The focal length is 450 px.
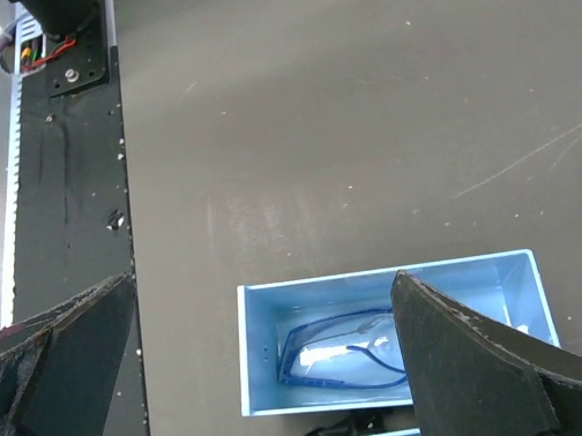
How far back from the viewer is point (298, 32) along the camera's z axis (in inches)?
17.19

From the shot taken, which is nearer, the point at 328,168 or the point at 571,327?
the point at 571,327

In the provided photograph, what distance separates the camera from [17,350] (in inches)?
3.25

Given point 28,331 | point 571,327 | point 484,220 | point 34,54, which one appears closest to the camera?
point 28,331

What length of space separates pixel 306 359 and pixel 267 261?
0.269 feet

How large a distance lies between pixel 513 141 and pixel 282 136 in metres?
0.183

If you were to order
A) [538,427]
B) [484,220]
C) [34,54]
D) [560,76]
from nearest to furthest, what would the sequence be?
[538,427], [484,220], [560,76], [34,54]

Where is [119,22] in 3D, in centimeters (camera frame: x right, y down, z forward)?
(-19.1, -21.8, 49.8)

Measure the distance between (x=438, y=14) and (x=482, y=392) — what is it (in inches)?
15.70

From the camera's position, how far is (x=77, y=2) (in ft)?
1.537

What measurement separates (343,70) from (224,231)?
0.586 feet

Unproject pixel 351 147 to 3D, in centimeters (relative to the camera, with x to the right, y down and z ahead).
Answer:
(5.0, -5.9, 37.8)

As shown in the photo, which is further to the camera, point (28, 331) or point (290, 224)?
point (290, 224)

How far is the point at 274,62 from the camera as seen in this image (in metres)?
0.430

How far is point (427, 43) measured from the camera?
401 millimetres

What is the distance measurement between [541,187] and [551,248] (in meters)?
0.047

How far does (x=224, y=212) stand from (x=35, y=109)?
256 mm

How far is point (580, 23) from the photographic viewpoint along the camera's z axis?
37.6cm

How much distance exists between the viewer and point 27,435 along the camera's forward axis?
0.267 feet

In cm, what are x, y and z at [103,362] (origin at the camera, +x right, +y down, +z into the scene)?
(-5.1, 3.9, 11.9)

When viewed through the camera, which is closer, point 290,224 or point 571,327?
point 571,327

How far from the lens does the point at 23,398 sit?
8.0 cm

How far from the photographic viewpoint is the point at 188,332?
0.347 meters
